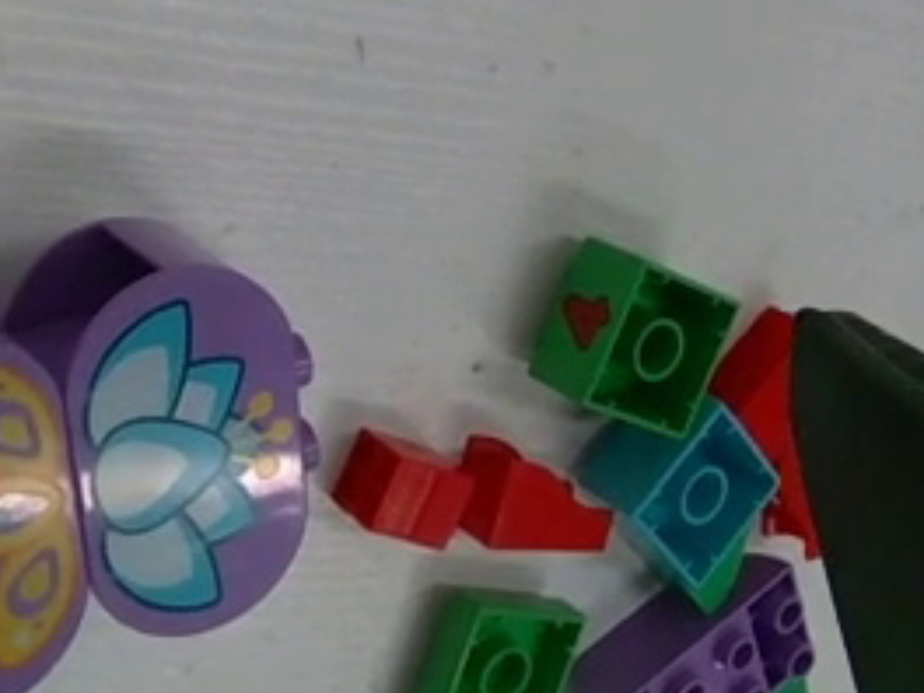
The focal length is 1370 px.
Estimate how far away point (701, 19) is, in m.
0.295
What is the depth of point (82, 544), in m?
0.209
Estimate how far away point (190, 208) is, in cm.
24.1
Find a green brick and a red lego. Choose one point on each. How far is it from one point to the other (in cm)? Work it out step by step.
Green brick: pixel (498, 659), depth ~ 29.2 cm
Red lego: pixel (530, 505), depth ~ 28.0 cm
Difference across the image ~ 3.6 cm
Depth difference = 29.2 - 28.0 = 1.2 cm
Total distance = sqrt(difference across the image**2 + depth difference**2) = sqrt(3.6**2 + 1.2**2) = 3.8 cm
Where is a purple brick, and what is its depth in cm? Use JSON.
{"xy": [677, 677], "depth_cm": 31.0}
